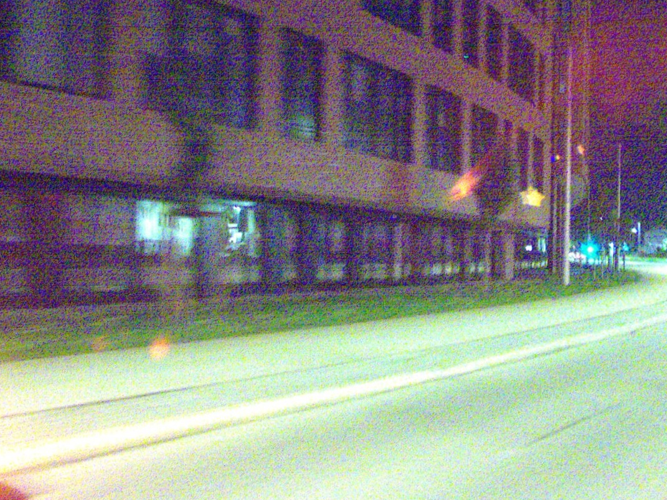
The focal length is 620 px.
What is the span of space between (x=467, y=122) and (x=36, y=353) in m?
19.3

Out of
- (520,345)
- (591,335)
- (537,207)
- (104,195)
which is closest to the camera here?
(520,345)

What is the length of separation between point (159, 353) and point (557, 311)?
9948 millimetres

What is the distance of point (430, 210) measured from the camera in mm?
24122

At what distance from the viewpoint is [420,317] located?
42.7 feet

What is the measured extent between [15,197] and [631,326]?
14056 mm

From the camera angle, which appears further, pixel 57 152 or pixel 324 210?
pixel 324 210

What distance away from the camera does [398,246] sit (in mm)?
24934

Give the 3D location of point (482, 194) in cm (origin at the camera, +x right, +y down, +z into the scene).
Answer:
(469, -169, 2028)

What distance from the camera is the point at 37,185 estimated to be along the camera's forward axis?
521 inches

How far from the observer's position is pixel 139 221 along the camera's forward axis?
50.0 ft

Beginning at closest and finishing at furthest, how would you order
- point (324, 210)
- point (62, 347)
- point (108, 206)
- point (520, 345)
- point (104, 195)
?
point (62, 347) < point (520, 345) < point (104, 195) < point (108, 206) < point (324, 210)

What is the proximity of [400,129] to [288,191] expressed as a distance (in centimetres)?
532

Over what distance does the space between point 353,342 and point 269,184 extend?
744cm

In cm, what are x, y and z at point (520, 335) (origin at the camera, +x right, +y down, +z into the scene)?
(308, 138, 1066)

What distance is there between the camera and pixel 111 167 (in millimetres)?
12660

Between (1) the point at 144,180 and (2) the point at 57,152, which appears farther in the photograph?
(1) the point at 144,180

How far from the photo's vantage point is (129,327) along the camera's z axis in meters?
9.87

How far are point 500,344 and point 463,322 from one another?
8.35ft

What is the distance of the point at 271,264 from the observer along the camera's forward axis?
60.9 ft

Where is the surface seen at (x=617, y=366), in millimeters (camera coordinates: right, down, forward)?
(3799, 1514, 8764)

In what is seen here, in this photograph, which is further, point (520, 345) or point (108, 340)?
point (520, 345)

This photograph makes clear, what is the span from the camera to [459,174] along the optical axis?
23.6 m
